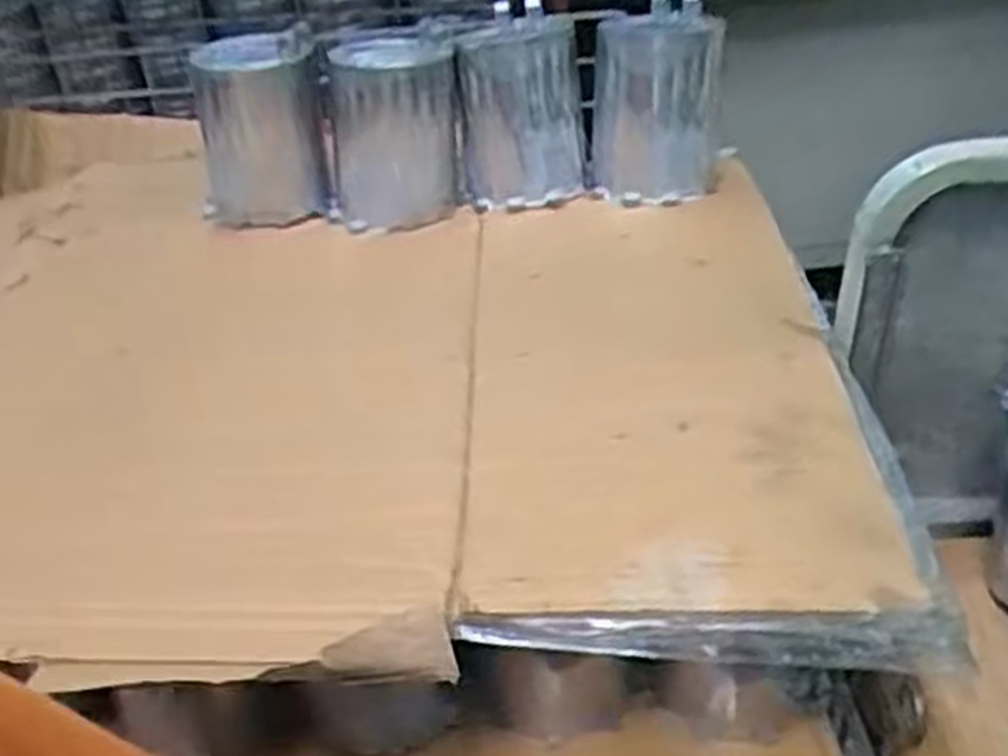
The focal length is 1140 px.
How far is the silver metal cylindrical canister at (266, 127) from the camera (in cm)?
83.0
